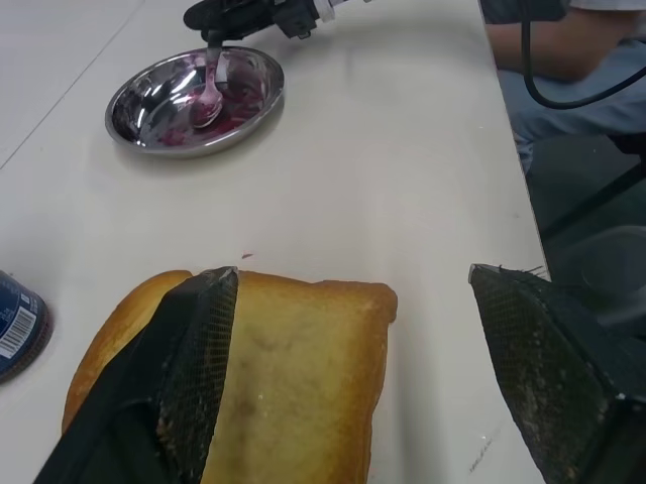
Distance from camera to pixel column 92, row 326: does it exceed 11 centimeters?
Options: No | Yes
Yes
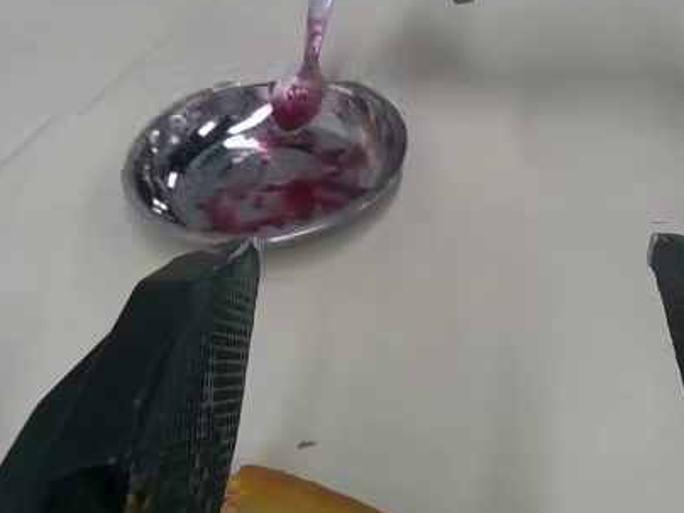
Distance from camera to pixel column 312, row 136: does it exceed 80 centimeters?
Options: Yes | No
No
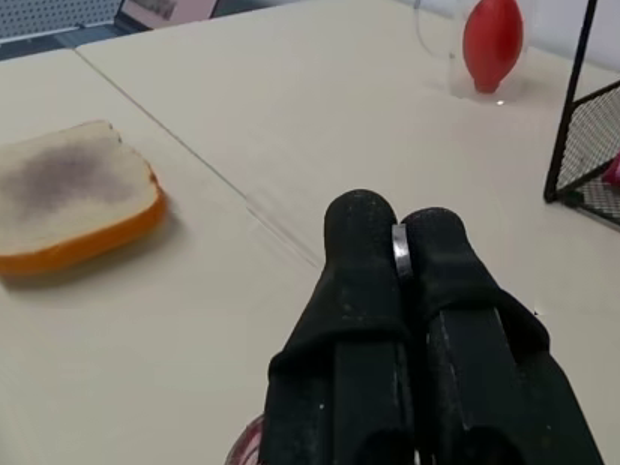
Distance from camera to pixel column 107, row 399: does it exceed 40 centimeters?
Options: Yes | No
No
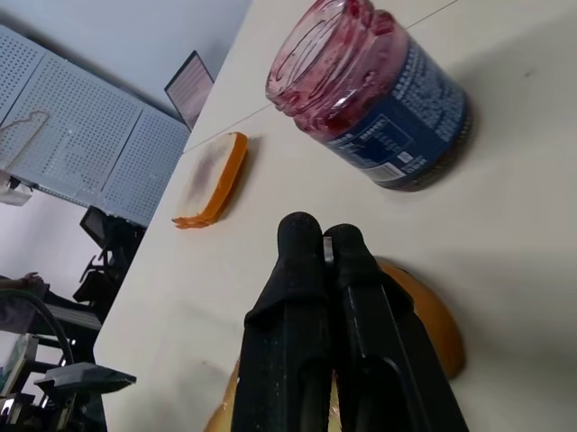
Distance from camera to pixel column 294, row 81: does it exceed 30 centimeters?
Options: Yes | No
No
